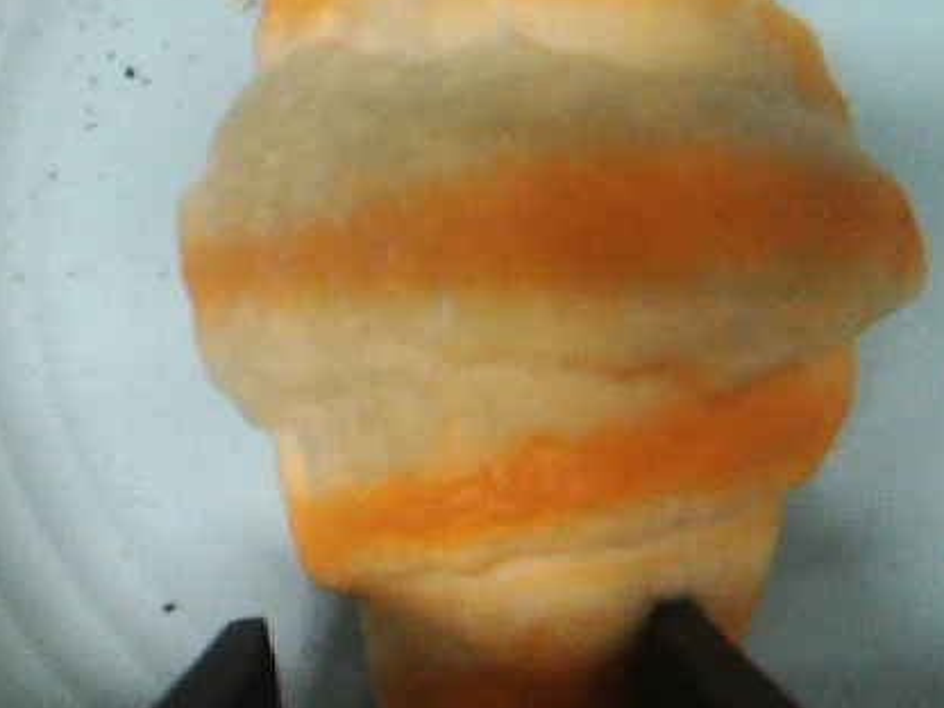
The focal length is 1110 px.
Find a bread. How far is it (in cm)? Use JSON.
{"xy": [548, 237], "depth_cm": 10.4}
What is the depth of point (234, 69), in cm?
16.0
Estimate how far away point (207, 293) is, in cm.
11.9
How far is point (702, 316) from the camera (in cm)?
10.6
